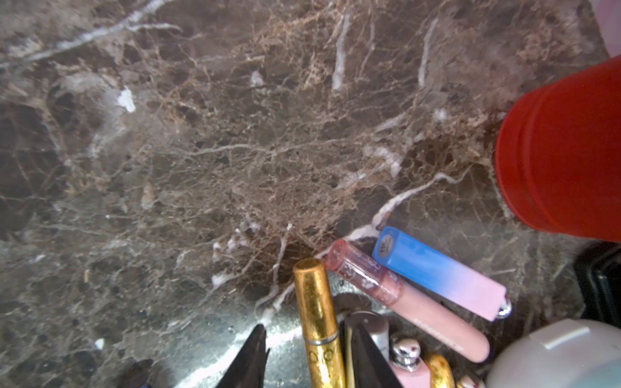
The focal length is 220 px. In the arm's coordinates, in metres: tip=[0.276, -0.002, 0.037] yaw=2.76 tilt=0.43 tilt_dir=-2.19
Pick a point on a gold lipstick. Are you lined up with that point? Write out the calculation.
Gold lipstick: at (315, 307)
Where the gripper would land: (306, 299)
Error right in the picture ≈ 0.005 m
Error up in the picture ≈ -0.004 m
Picture right, in the arm's axes = (cos(yaw), sin(yaw)) = (cos(2.76), sin(2.76)) = (-0.928, 0.372)
Picture up, in the arm's axes = (-sin(yaw), cos(yaw)) = (-0.372, -0.928)
Move = error right · picture right + error up · picture up = 0.005 · (-0.928, 0.372) + (-0.004) · (-0.372, -0.928) = (-0.003, 0.006) m
Goal = tip + move = (0.276, -0.002) + (-0.003, 0.006) = (0.273, 0.004) m
Length of the move = √((-0.003)² + 0.006²) = 0.007 m
Lined up (within 0.02 m)? 0.007 < 0.02, so yes
